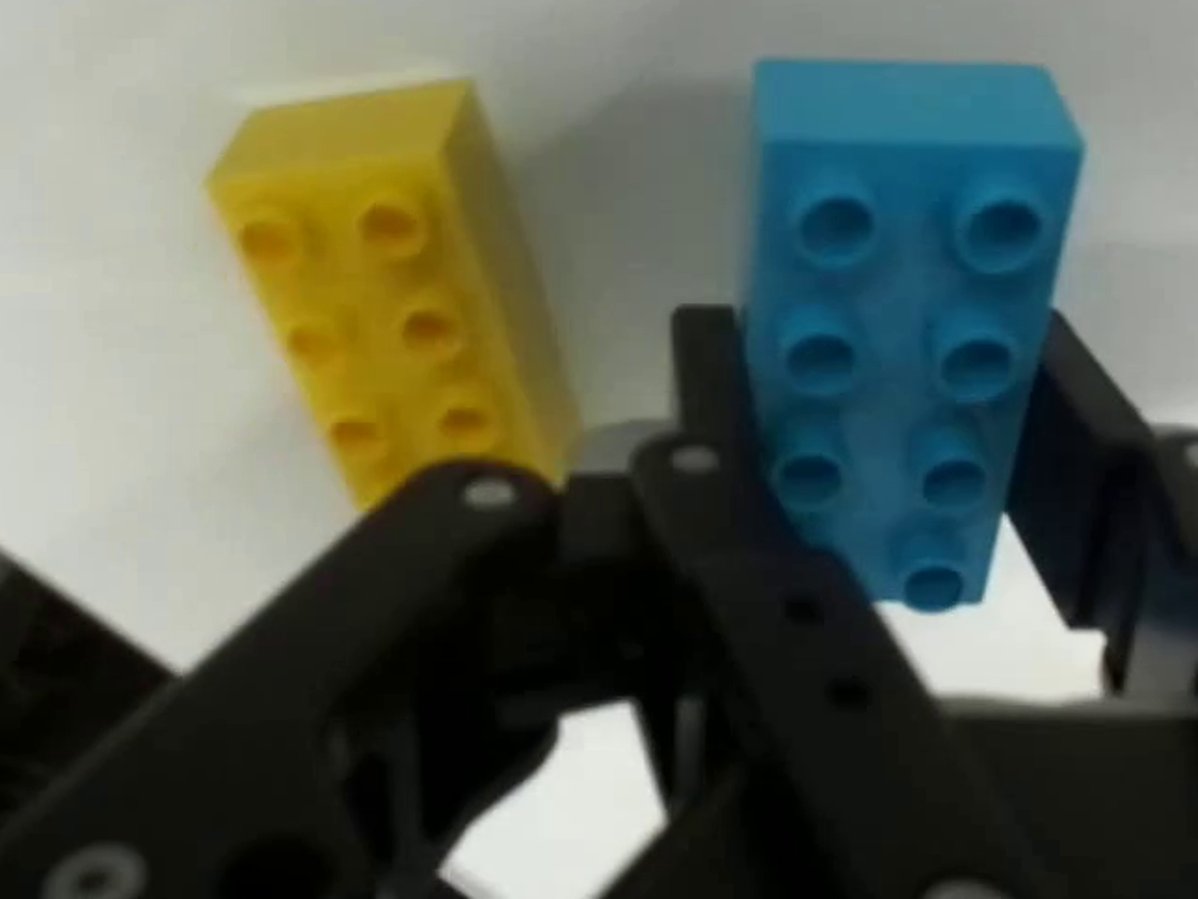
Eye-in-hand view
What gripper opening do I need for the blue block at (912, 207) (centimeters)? Maybe 3.2 cm.
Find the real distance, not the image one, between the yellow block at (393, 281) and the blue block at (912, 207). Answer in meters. Looks like 0.064 m.
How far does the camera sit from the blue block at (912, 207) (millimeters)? About 138 mm from the camera.
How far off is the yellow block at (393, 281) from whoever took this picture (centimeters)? Looks like 16.6 cm.
